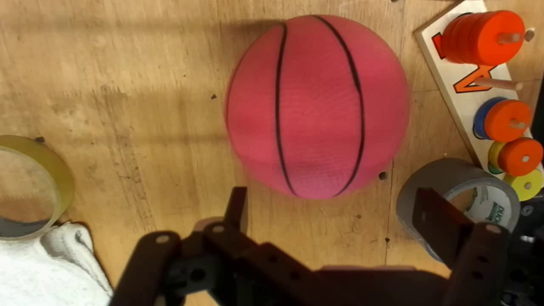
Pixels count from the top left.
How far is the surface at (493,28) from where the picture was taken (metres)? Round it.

It's 0.21m away.

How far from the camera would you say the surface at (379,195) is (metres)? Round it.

Around 0.31m.

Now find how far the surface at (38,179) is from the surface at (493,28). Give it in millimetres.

Looks like 366mm.

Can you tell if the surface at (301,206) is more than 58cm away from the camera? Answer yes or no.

no

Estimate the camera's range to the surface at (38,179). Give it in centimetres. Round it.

Roughly 26cm from the viewpoint.

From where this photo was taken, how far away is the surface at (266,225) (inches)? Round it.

About 12in.

